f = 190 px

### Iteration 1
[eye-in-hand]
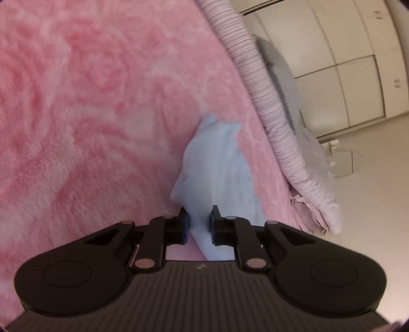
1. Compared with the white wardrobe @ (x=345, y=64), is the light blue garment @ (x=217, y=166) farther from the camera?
No
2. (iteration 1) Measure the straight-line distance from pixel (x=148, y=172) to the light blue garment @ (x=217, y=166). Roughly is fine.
8 cm

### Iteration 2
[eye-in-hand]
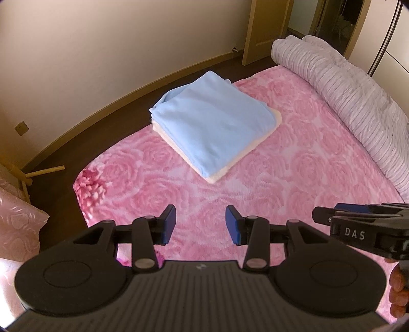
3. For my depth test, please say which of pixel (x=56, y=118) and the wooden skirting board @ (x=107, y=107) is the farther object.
The wooden skirting board @ (x=107, y=107)
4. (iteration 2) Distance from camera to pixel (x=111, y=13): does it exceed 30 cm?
Yes
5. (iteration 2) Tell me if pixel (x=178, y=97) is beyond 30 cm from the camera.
Yes
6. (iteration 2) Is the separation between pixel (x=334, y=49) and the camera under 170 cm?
Yes
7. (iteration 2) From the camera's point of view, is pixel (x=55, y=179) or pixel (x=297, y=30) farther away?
Pixel (x=297, y=30)
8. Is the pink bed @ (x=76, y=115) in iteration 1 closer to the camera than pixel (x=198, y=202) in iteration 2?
Yes
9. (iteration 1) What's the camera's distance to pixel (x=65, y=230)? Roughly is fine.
9 cm
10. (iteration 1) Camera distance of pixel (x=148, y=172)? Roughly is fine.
17 cm
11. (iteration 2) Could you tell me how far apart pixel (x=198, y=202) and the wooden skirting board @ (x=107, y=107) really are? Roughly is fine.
119 cm
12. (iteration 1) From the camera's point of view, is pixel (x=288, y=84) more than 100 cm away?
No
